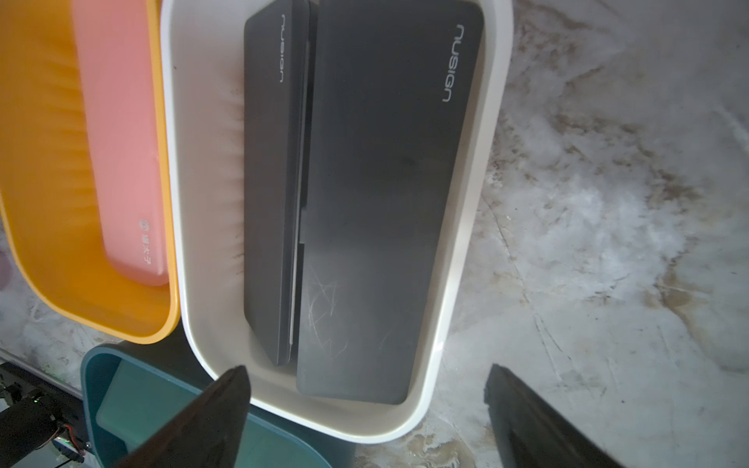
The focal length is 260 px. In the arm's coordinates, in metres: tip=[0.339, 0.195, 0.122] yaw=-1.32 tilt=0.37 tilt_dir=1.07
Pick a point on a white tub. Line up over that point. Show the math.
White tub: at (201, 25)
Where the gripper would land: (396, 314)
Error right in the picture: about -0.108 m
Error up in the picture: about 0.140 m
Picture right, in the arm's axes = (cos(yaw), sin(yaw)) = (cos(-1.32), sin(-1.32)) = (0.248, -0.969)
Picture up, in the arm's axes = (-sin(yaw), cos(yaw)) = (0.969, 0.248)
Move = error right * picture right + error up * picture up = -0.108 * (0.248, -0.969) + 0.140 * (0.969, 0.248) = (0.109, 0.139) m
Goal = tip + move = (0.339, 0.195) + (0.109, 0.139) = (0.448, 0.334) m
Length of the move = sqrt(0.109^2 + 0.139^2) = 0.177 m
Lined up to begin with (within 0.02 m)? 0.177 >= 0.02, so no
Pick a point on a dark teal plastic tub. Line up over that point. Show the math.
Dark teal plastic tub: at (149, 364)
Where the gripper would land: (396, 314)
Error right in the picture: about -0.181 m
Error up in the picture: about -0.061 m
Picture right, in the arm's axes = (cos(yaw), sin(yaw)) = (cos(-1.32), sin(-1.32)) = (0.248, -0.969)
Picture up, in the arm's axes = (-sin(yaw), cos(yaw)) = (0.969, 0.248)
Move = error right * picture right + error up * picture up = -0.181 * (0.248, -0.969) + (-0.061) * (0.969, 0.248) = (-0.104, 0.160) m
Goal = tip + move = (0.339, 0.195) + (-0.104, 0.160) = (0.235, 0.355) m
Length of the move = sqrt((-0.104)^2 + 0.160^2) = 0.191 m
Lined up to begin with (within 0.02 m)? 0.191 >= 0.02, so no
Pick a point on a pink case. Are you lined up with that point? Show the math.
Pink case: at (110, 23)
Where the gripper would land: (396, 314)
Error right in the picture: about -0.212 m
Error up in the picture: about 0.164 m
Picture right, in the arm's axes = (cos(yaw), sin(yaw)) = (cos(-1.32), sin(-1.32)) = (0.248, -0.969)
Picture up, in the arm's axes = (-sin(yaw), cos(yaw)) = (0.969, 0.248)
Move = error right * picture right + error up * picture up = -0.212 * (0.248, -0.969) + 0.164 * (0.969, 0.248) = (0.106, 0.246) m
Goal = tip + move = (0.339, 0.195) + (0.106, 0.246) = (0.445, 0.441) m
Length of the move = sqrt(0.106^2 + 0.246^2) = 0.268 m
Lined up (within 0.02 m)? 0.268 >= 0.02, so no
